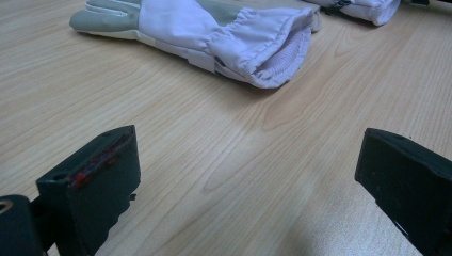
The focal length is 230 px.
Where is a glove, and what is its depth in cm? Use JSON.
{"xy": [243, 43], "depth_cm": 18.7}
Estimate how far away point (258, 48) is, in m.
0.180
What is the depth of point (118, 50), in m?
0.234
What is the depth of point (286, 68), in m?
0.196
